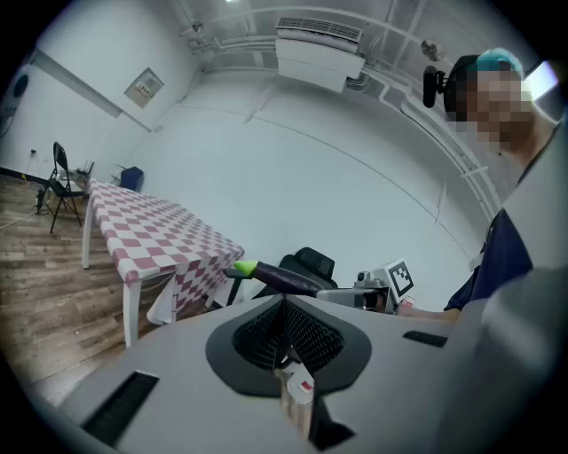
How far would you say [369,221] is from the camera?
1.15 m

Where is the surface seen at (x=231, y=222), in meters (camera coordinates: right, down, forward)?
(-0.504, -0.045, 1.251)

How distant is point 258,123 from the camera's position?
124.4 cm

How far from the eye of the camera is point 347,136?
45.86 inches

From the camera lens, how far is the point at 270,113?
4.057 ft

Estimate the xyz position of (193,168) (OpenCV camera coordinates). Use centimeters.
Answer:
(-103.6, -67.9, 129.9)

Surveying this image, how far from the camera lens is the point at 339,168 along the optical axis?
1.17 meters

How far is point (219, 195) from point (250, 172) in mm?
392

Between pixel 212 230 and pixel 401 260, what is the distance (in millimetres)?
1397

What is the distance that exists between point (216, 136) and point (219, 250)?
4.290 feet

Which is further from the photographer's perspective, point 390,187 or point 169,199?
point 169,199

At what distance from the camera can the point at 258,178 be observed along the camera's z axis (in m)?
1.23

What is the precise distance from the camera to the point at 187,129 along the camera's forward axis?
1.32 m

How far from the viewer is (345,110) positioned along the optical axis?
1168mm

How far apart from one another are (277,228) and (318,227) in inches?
14.61

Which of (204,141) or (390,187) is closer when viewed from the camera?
(390,187)

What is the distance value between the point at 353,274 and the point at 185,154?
2318 millimetres

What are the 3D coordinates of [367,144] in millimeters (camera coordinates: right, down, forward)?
(899, -879, 1145)

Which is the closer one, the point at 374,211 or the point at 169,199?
the point at 374,211

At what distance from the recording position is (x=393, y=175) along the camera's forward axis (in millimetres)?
1122

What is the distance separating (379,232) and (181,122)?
2848mm
